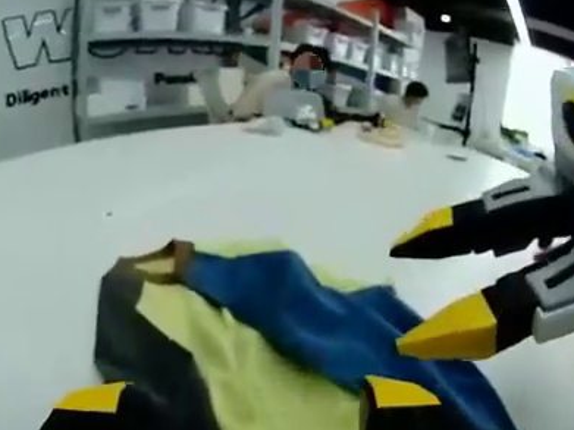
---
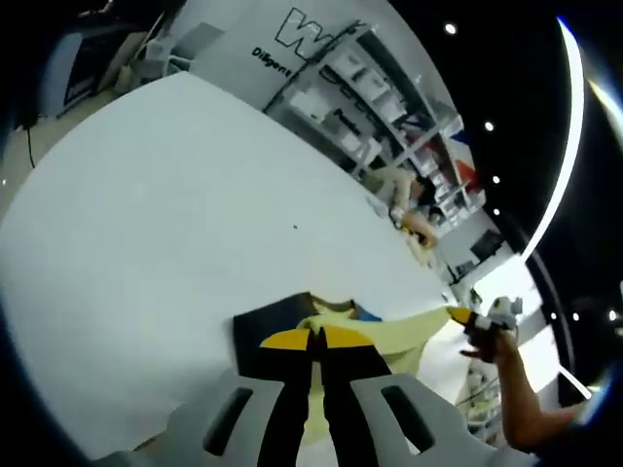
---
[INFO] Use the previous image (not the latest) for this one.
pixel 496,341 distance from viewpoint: 0.11 metres
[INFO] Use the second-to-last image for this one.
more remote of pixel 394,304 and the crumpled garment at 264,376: Pixel 394,304
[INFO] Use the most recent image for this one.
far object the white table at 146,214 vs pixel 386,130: Pixel 386,130
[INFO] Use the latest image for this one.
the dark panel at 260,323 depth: 0.22 metres
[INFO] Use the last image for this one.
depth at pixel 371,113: 2.34 metres
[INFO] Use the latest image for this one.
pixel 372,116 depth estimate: 2.40 metres
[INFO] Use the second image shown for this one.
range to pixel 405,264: 0.85 metres
